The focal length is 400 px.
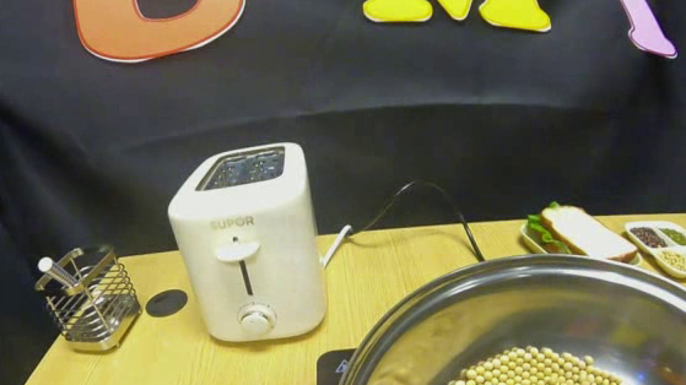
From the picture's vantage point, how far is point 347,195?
60.3 cm

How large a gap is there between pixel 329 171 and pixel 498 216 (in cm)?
30.3

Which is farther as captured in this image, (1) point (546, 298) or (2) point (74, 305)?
(2) point (74, 305)

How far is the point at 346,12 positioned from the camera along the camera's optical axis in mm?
527

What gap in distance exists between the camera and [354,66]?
21.67 inches

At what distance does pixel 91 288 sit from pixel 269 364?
19.4 centimetres

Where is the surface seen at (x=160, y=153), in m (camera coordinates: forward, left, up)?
(0.543, 0.267, 0.077)

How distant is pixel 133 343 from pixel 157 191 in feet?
0.980

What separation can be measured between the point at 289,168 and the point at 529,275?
0.733 ft

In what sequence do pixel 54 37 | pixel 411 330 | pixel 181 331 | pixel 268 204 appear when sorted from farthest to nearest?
pixel 54 37 → pixel 181 331 → pixel 268 204 → pixel 411 330

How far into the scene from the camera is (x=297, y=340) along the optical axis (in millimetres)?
333

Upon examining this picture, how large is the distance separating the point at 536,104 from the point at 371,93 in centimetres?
28.0

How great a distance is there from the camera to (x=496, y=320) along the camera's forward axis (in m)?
0.225

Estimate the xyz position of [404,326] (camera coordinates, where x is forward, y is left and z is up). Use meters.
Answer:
(0.190, -0.034, -0.077)

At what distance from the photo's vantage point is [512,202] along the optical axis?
25.18 inches

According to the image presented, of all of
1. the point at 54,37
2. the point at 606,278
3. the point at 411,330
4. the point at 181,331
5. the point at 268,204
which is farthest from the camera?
the point at 54,37

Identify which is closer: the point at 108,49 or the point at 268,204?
the point at 268,204

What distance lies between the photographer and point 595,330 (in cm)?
22.1

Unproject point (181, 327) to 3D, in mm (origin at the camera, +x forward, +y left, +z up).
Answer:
(356, 167, -155)

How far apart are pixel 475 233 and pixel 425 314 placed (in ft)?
1.139

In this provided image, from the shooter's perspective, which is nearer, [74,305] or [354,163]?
[74,305]

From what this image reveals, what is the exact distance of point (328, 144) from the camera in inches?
22.64

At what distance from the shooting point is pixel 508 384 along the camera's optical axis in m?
0.205
